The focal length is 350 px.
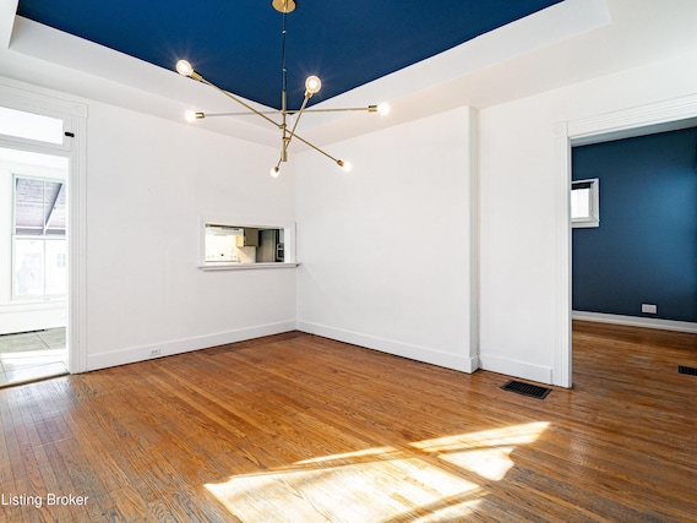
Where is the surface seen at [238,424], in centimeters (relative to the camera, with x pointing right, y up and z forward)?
(-79, -117, 252)

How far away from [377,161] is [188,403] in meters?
3.32

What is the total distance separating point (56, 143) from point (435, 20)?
12.0 ft

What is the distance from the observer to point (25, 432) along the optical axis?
2347 mm

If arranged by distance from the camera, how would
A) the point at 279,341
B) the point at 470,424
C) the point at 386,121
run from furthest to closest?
1. the point at 279,341
2. the point at 386,121
3. the point at 470,424

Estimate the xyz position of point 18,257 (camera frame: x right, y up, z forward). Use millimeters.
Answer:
(-5022, 55, 5292)

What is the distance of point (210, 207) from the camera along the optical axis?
4.46m

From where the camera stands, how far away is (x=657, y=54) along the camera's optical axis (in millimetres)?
2667

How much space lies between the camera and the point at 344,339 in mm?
4832

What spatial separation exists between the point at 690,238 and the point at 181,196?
6.91 meters

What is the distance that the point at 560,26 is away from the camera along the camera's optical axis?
254 centimetres

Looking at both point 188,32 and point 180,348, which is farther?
point 180,348

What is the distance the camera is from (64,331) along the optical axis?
543 centimetres

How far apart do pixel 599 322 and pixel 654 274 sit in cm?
107

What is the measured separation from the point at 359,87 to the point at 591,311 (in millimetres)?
5352

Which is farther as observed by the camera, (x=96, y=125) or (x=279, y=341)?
(x=279, y=341)

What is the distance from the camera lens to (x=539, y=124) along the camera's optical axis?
3310 millimetres

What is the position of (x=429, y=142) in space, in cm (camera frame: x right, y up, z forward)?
(89, 131, 390)

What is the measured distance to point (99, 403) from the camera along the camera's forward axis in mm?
2812

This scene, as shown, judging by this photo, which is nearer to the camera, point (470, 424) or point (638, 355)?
point (470, 424)

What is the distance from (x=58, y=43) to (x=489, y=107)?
12.9ft

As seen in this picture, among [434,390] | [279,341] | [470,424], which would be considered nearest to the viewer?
[470,424]

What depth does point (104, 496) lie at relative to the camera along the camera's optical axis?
5.71 feet
